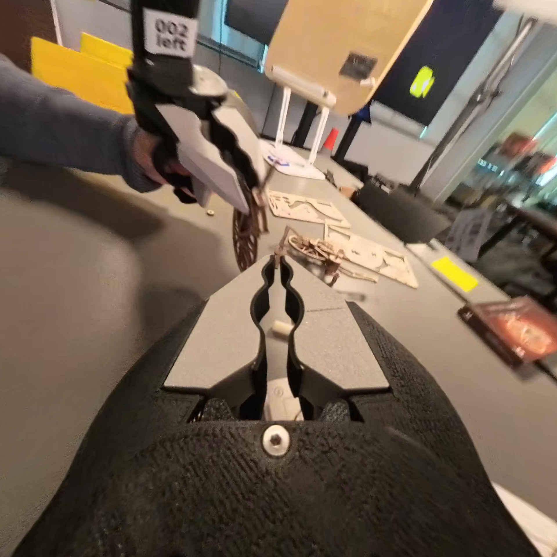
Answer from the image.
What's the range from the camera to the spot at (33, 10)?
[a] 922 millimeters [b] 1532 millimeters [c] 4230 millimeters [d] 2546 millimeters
[b] 1532 millimeters
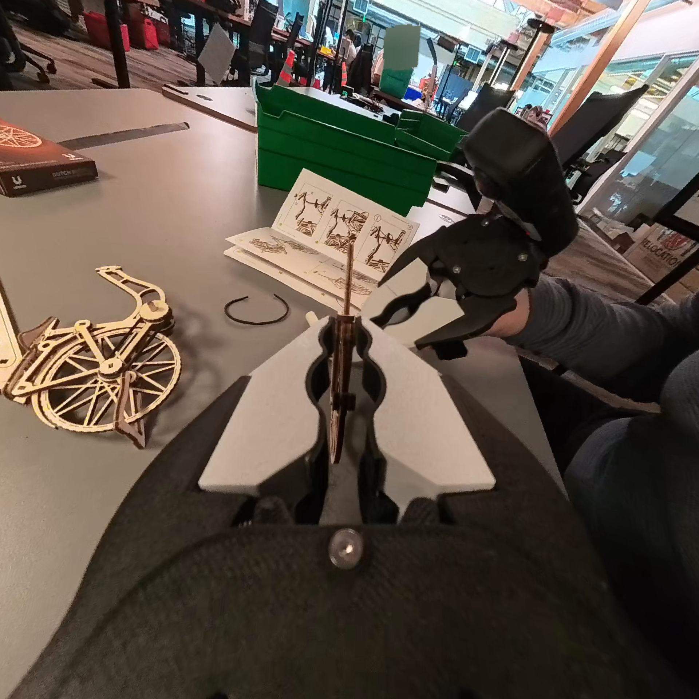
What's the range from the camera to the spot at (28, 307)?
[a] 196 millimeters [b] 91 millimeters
[a] 196 millimeters
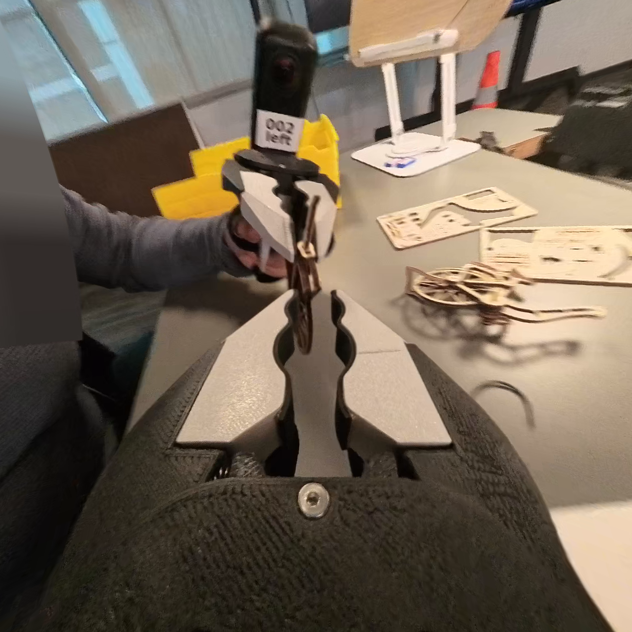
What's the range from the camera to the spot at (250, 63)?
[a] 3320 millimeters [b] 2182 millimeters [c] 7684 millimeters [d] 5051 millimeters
[b] 2182 millimeters
